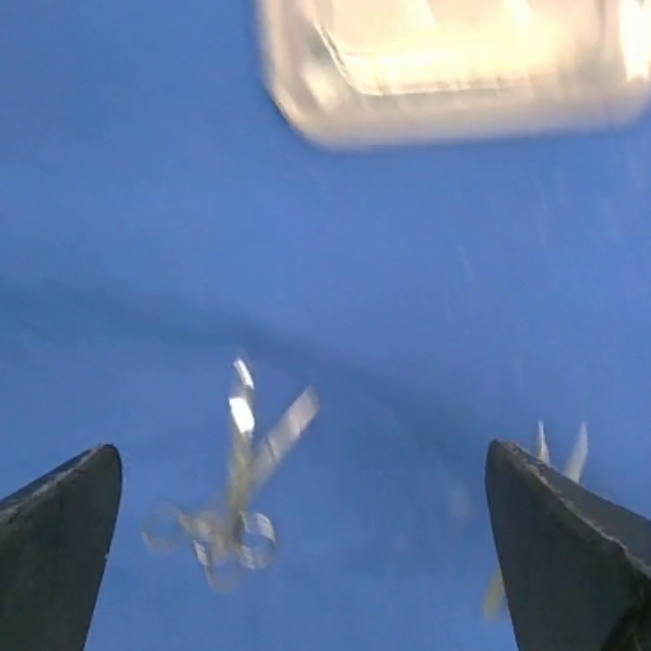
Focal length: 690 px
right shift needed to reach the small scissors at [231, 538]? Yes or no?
No.

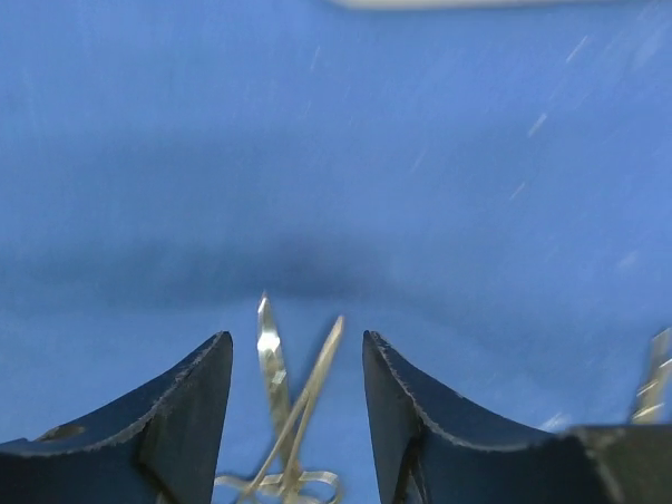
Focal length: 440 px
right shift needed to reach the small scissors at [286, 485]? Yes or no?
No.

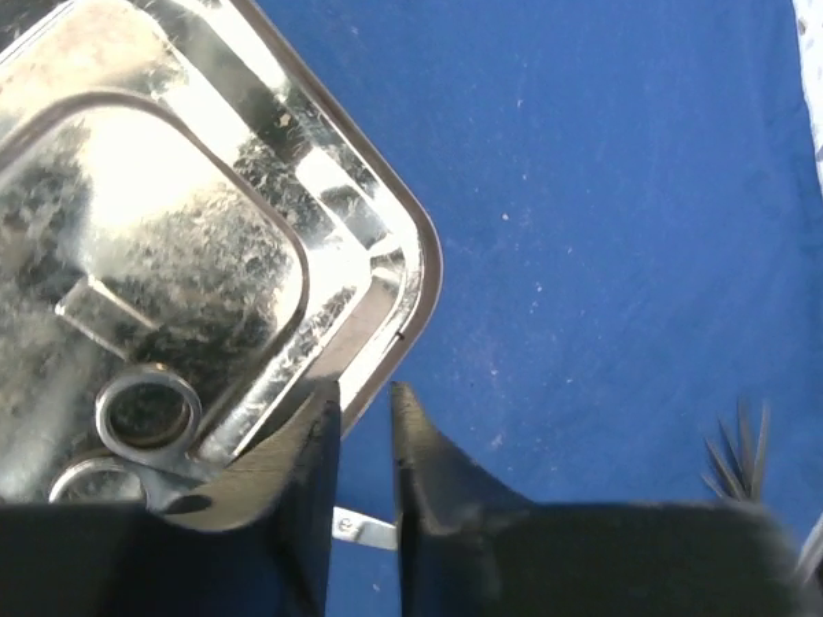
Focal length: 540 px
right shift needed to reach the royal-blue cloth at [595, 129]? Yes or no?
Yes.

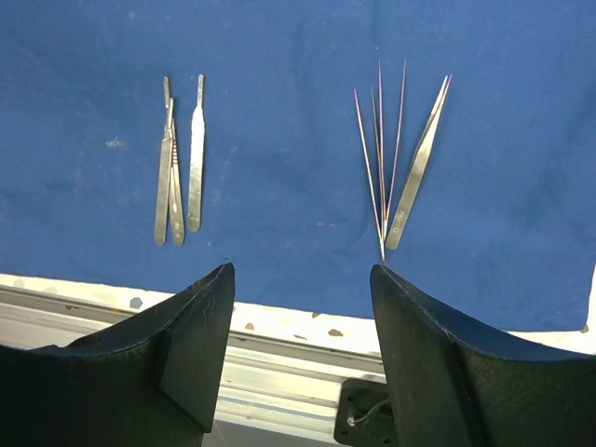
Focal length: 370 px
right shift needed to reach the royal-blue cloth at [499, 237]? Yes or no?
Yes.

